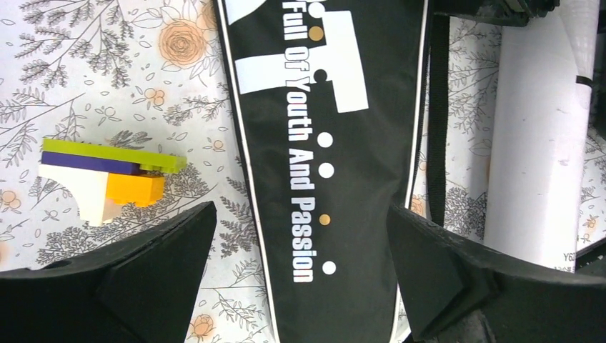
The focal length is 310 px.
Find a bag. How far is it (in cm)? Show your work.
Pixel: (326, 57)
Edge pixels: (245, 171), (415, 171)
Span in pixels = 415 - 245 = 170 px
Physical span ≈ 14.0 cm
Distance = focal length * physical span / span in pixels = 310 * 14.0 / 170 = 25.5 cm
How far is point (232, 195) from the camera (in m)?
0.271
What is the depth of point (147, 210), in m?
0.263
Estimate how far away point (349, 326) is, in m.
0.254
